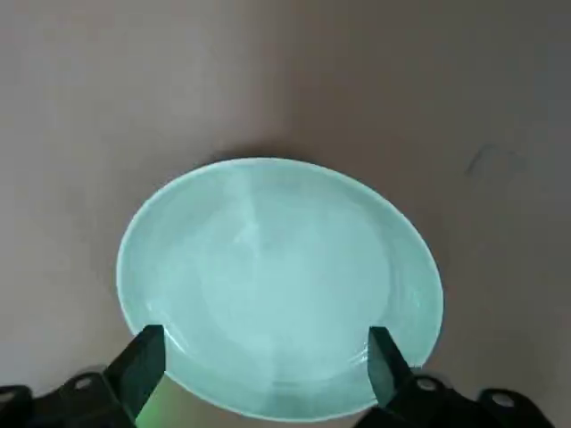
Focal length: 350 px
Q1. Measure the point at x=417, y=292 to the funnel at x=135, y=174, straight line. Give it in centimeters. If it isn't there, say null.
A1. null

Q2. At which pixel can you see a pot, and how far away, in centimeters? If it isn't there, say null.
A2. null

